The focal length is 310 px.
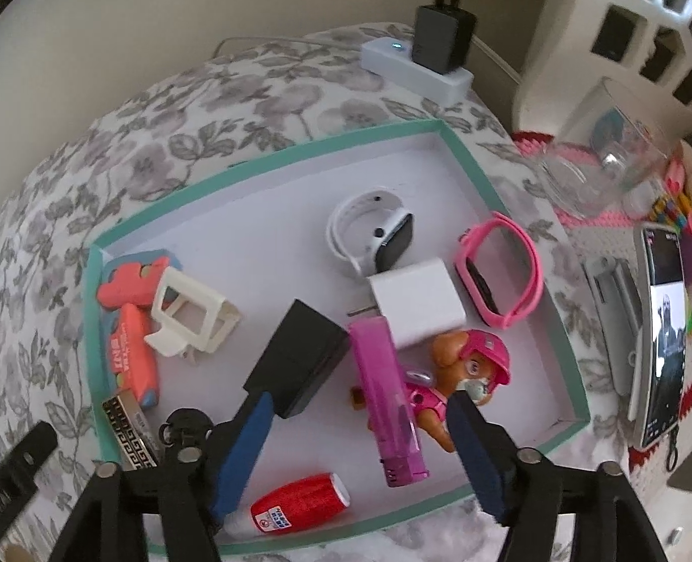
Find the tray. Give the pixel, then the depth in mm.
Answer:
(269, 162), 202 mm

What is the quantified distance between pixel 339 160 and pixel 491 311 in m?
0.15

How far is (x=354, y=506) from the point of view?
0.14m

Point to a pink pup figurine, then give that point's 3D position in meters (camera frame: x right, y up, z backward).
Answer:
[455, 374], at (0.053, -0.044, -0.137)

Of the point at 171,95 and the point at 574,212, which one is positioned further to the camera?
the point at 171,95

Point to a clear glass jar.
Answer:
[602, 169]

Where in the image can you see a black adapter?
(444, 40)

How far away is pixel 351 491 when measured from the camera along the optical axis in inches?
5.73

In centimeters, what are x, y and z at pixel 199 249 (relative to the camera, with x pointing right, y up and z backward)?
(-10.6, 2.5, -20.7)

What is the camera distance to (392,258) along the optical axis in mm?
179

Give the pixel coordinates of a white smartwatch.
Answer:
[370,231]

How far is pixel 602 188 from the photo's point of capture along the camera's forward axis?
0.541 ft

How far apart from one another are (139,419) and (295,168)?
0.647ft

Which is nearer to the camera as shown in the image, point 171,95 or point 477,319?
point 477,319

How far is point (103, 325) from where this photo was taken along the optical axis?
17.1 centimetres

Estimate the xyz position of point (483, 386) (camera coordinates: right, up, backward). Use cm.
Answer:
(6.4, -4.9, -12.9)

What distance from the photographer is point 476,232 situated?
0.573ft

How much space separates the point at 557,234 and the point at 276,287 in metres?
0.21

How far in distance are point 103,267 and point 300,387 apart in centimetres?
19.7

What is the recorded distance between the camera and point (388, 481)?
0.382ft

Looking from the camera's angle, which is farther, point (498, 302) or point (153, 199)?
point (153, 199)

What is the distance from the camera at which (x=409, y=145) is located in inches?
8.76
